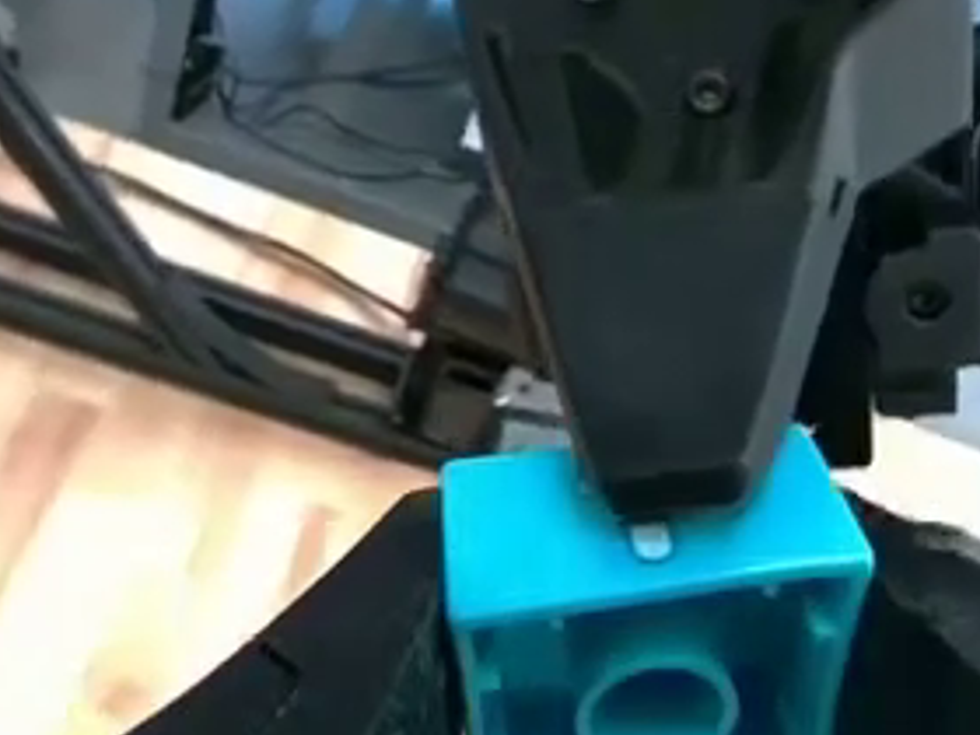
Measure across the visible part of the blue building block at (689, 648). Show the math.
Actual size ≈ 3.0 cm
Opposite edges: (461, 666), (848, 636)
Size in the image = √((848 - 461)² + (666 - 636)²) = 388 px
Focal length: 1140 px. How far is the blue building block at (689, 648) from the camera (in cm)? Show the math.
Distance from the camera = focal length × actual size / size in the image = 1140 × 3.0 / 388 = 8.8 cm
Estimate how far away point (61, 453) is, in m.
0.56
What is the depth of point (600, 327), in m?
0.10
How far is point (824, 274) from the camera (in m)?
0.10
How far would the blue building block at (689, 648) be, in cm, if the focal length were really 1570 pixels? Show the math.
Distance from the camera = focal length × actual size / size in the image = 1570 × 3.0 / 388 = 12.1 cm
